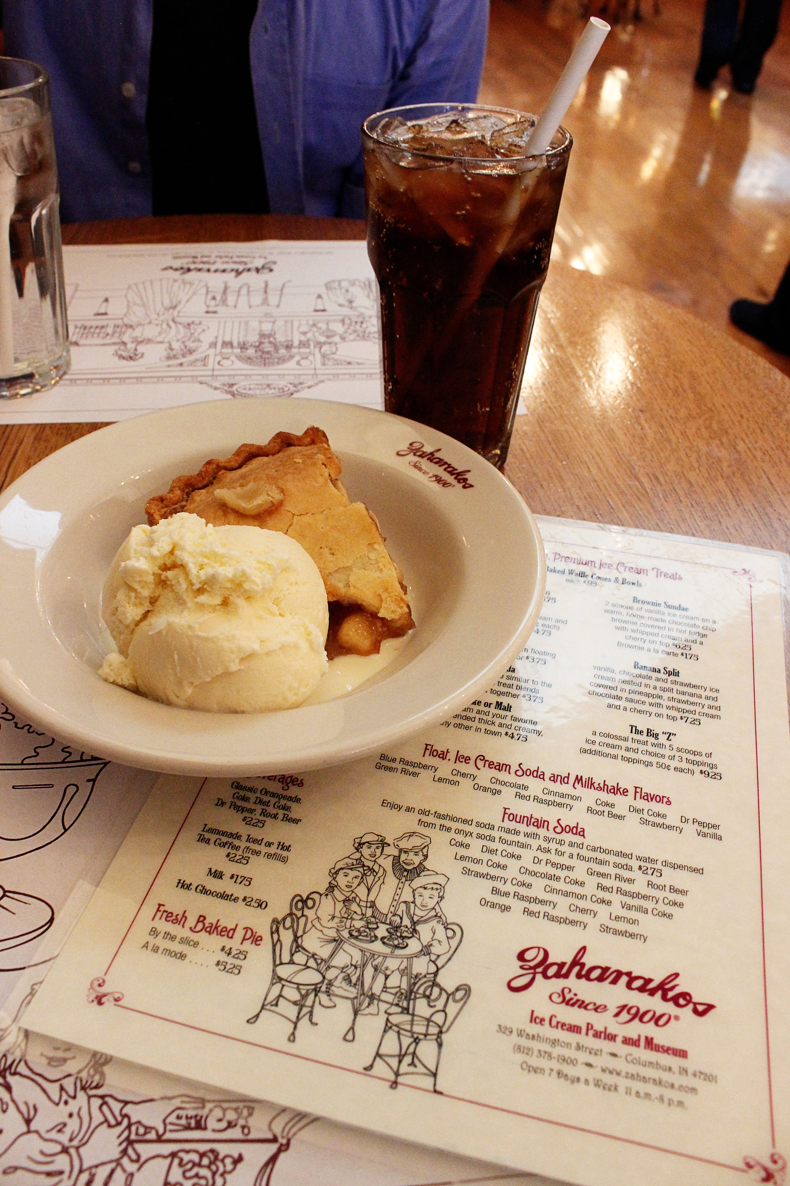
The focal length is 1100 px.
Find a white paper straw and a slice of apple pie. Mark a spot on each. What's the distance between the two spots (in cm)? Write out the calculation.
White paper straw: pixel (568, 84), depth ~ 45.4 cm
Slice of apple pie: pixel (310, 519), depth ~ 45.4 cm
Offset in the image plane ~ 20.9 cm
Depth offset = 45.4 - 45.4 = 0.0 cm
Straight-line distance = sqrt(offset in the image plane**2 + depth offset**2) = sqrt(20.9**2 + 0.0**2) = 20.9 cm
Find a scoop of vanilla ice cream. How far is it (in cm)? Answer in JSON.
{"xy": [216, 616], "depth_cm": 39.3}
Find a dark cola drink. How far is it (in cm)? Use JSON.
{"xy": [459, 261], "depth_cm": 49.7}
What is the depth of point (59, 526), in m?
0.453
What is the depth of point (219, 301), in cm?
71.2
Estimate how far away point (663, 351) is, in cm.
66.8
